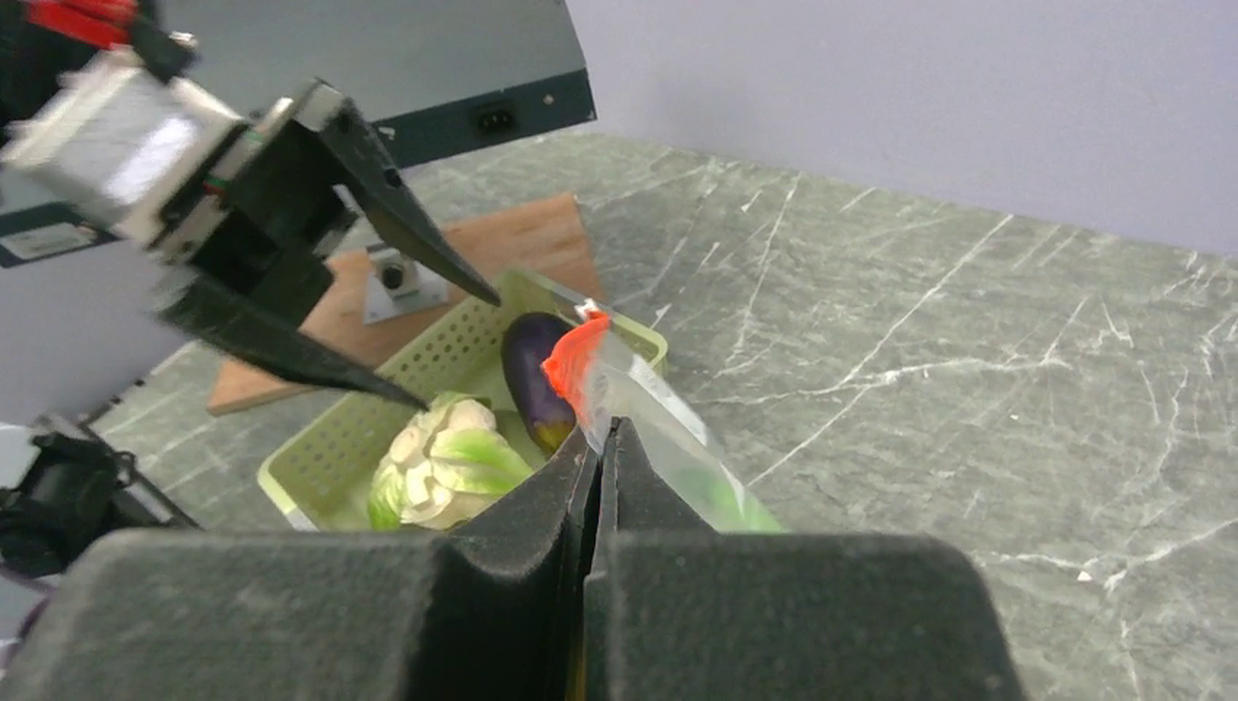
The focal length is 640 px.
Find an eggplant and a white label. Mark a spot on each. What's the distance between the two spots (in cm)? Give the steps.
Eggplant: at (535, 332), depth ≈ 57.6 cm
White label: at (44, 241), depth ≈ 43.2 cm
Gap across the image ≈ 32.3 cm
Depth gap = 57.6 - 43.2 = 14.4 cm
Total distance = sqrt(gap across the image^2 + depth gap^2) = sqrt(32.3^2 + 14.4^2) = 35.4 cm
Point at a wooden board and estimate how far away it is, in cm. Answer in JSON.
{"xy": [526, 237], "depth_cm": 78.0}
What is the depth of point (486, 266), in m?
0.752
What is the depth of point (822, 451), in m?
0.530
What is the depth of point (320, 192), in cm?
27.9
